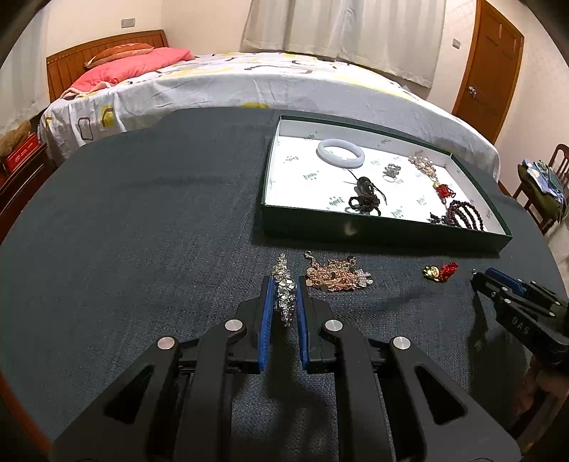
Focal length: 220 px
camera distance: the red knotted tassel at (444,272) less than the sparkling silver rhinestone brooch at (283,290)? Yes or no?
no
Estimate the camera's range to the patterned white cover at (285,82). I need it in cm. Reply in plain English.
The patterned white cover at (285,82) lies at roughly 46.9 centimeters from the camera.
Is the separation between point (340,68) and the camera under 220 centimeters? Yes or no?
yes
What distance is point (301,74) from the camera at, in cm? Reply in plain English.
From where the picture was taken, point (301,74) is about 47.6 centimeters away.
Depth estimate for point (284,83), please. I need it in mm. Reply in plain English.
Point (284,83) appears at a camera distance of 470 millimeters.
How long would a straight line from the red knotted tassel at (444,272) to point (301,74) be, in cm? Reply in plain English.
From the red knotted tassel at (444,272) to point (301,74) it is 55.9 centimeters.
